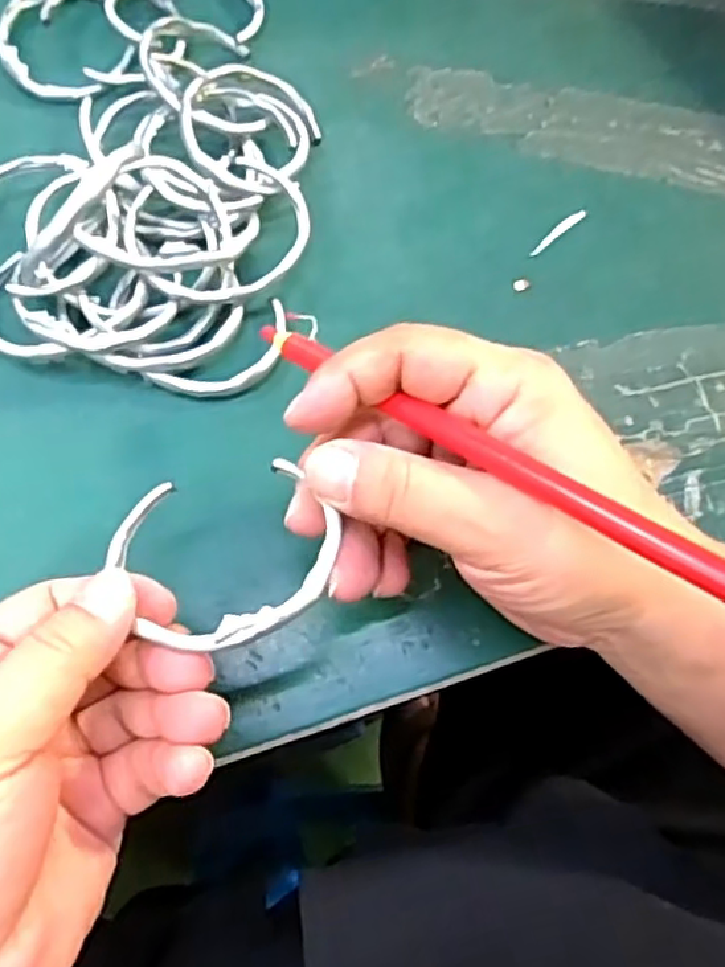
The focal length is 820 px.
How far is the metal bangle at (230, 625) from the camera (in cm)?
22.9
